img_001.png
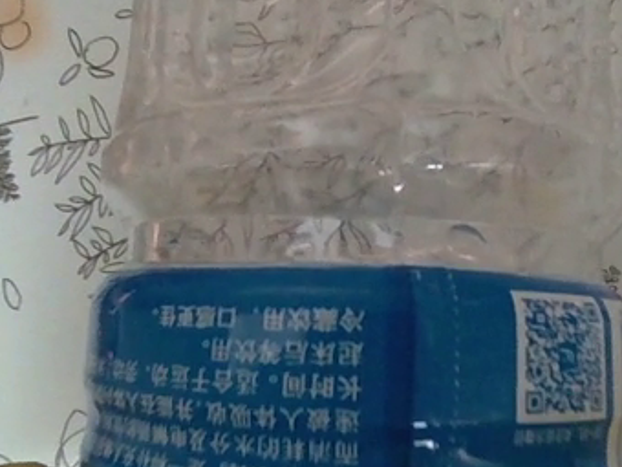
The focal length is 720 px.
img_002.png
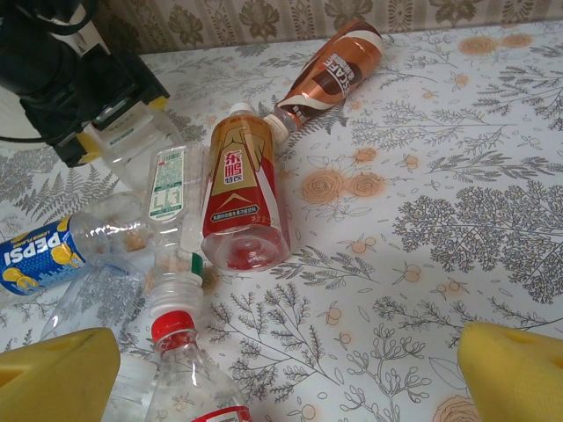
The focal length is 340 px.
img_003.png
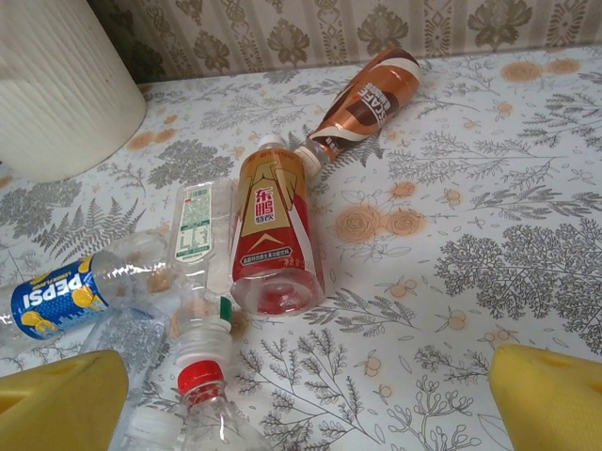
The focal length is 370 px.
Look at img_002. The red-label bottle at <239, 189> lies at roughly 0.272 meters from the camera.
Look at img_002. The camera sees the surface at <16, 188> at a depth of 0.467 meters.
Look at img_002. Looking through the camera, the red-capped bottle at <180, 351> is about 0.240 meters away.
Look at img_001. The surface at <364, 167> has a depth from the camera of 0.126 meters.
